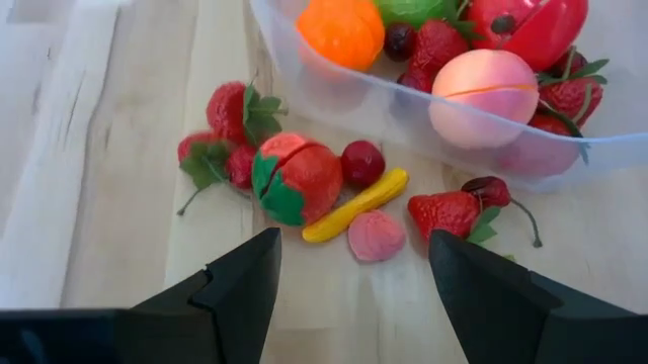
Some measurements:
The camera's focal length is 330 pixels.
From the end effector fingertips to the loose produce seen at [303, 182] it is 5 centimeters.
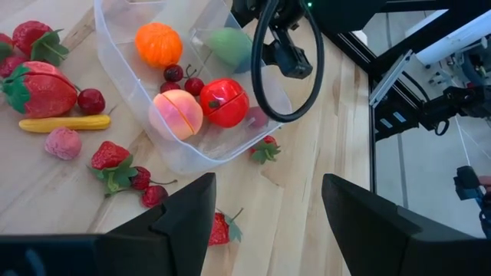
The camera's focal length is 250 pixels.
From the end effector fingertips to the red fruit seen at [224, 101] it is 18 centimeters.
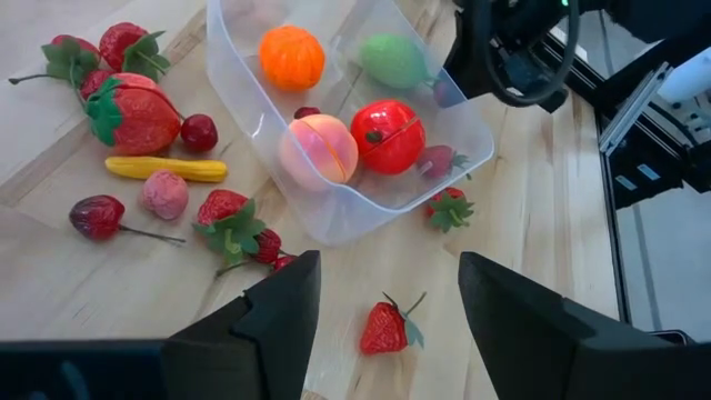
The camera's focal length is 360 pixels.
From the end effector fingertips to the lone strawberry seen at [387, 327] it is 13 centimeters.
